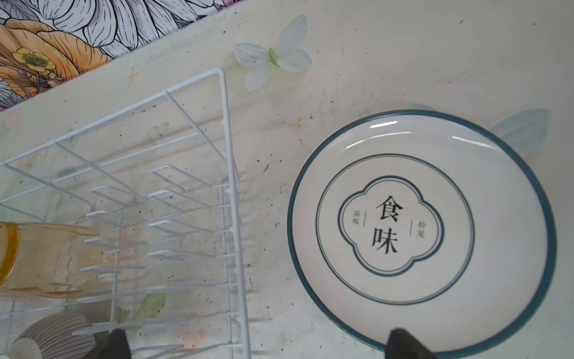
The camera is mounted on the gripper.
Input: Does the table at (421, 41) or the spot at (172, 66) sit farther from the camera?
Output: spot at (172, 66)
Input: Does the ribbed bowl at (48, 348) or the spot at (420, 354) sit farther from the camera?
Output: ribbed bowl at (48, 348)
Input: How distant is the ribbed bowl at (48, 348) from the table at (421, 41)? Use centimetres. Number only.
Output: 48.3
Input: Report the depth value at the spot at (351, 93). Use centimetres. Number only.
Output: 30.7
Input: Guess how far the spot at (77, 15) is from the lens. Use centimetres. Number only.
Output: 41.0
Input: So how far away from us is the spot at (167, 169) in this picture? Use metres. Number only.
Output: 0.348
